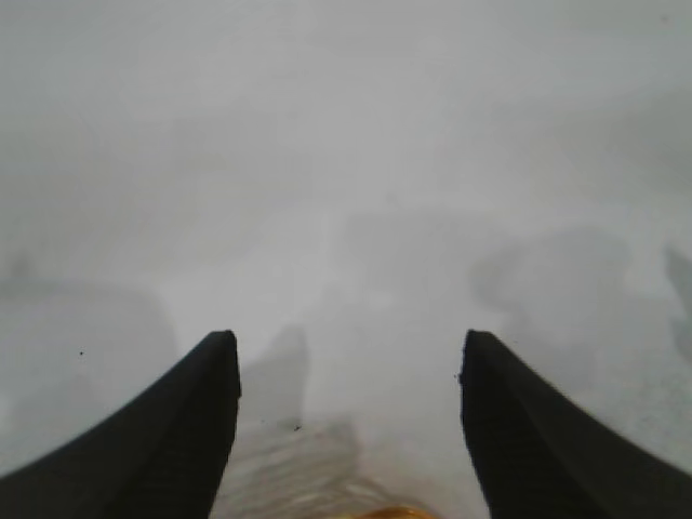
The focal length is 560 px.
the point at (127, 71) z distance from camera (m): 0.267
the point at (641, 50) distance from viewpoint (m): 0.397
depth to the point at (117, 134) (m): 0.257
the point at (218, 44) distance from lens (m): 0.287
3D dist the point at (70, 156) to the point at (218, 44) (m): 0.093
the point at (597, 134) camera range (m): 0.361
